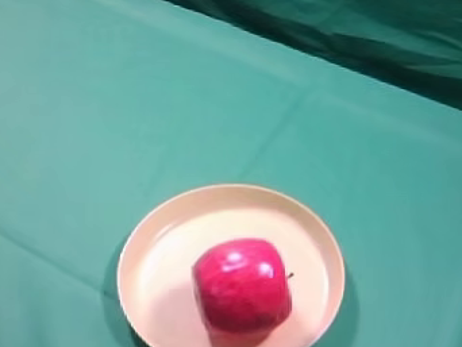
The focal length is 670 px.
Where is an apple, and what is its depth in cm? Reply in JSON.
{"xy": [241, 277], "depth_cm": 47.5}
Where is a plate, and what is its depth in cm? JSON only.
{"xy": [207, 216], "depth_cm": 59.7}
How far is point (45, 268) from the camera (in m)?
0.578
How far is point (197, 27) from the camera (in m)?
0.753
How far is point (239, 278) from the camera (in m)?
0.475
